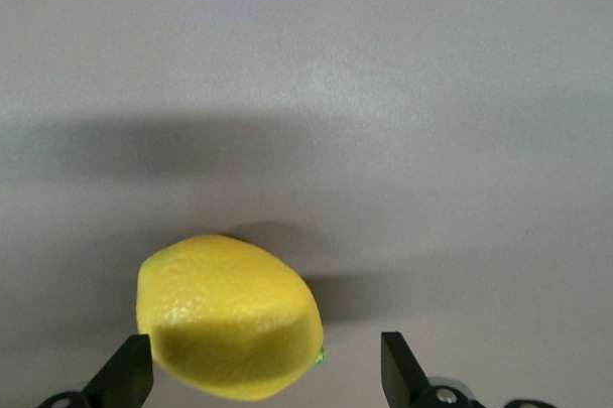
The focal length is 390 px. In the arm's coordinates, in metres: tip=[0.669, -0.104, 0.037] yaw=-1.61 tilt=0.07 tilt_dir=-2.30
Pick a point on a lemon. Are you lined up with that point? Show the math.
Lemon: at (229, 318)
Where the gripper would land: (267, 337)
Offset right in the picture ≈ -0.014 m
Offset up in the picture ≈ 0.014 m
Picture right, in the arm's axes = (cos(yaw), sin(yaw)) = (cos(-1.61), sin(-1.61)) = (-0.039, -0.999)
Picture up, in the arm's axes = (-sin(yaw), cos(yaw)) = (0.999, -0.039)
Move = offset right × picture right + offset up × picture up = -0.014 × (-0.039, -0.999) + 0.014 × (0.999, -0.039) = (0.015, 0.013) m
Goal = tip + move = (0.669, -0.104) + (0.015, 0.013) = (0.684, -0.091) m
Length of the move = √(0.015² + 0.013²) = 0.01985 m
Lined up (within 0.02 m)? 0.01985 < 0.02, so yes
